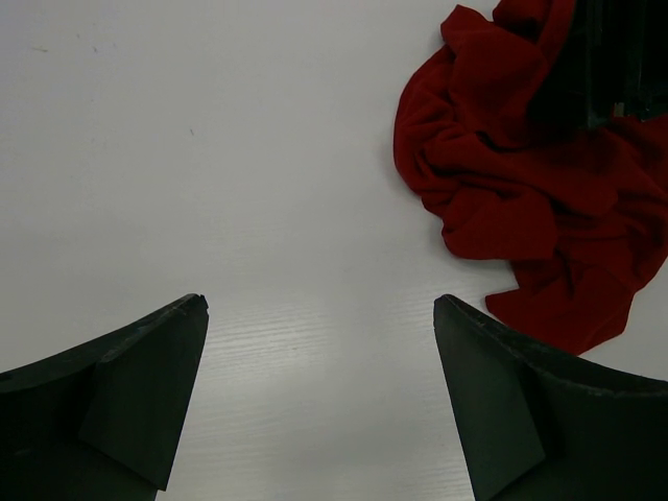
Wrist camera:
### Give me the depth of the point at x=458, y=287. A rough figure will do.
14 inches

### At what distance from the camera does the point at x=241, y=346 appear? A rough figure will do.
13 inches

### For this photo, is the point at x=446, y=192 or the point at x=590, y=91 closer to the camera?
the point at x=590, y=91

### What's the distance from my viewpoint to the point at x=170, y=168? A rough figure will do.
15 inches

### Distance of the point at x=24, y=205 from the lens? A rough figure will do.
14 inches

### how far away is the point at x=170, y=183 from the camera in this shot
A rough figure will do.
15 inches

